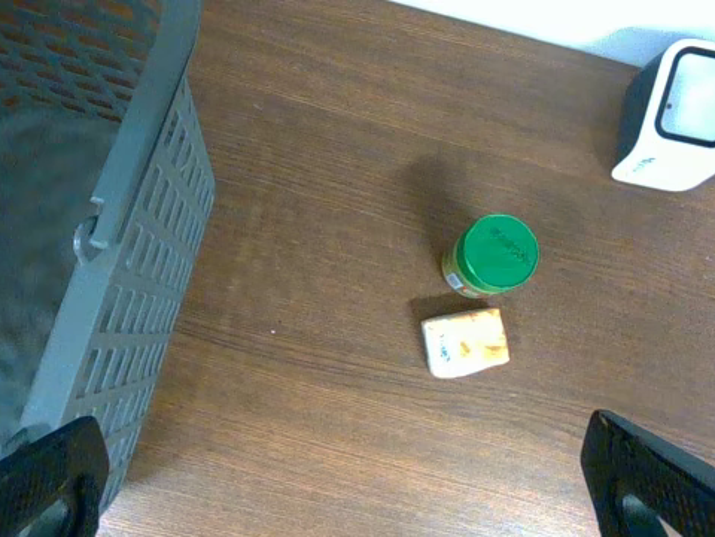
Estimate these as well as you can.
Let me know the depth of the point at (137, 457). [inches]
17.8 in
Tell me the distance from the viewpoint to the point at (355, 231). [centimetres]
50.5 cm
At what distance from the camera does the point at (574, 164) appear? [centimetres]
53.6 cm
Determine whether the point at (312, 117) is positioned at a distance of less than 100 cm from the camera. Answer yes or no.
yes
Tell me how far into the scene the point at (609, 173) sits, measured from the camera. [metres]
0.537 m
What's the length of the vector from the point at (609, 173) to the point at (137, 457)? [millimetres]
571 mm
